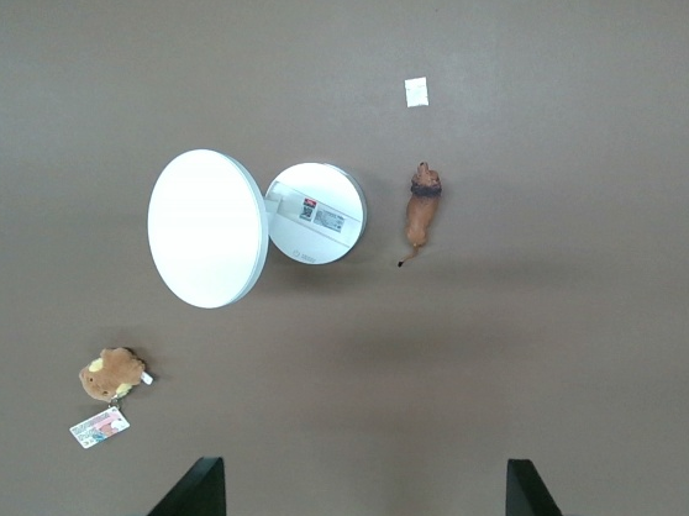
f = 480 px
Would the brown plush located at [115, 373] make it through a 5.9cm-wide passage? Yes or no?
No.
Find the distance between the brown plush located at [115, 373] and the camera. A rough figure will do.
Roughly 63cm.
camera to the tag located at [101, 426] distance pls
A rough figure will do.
The depth is 68cm.
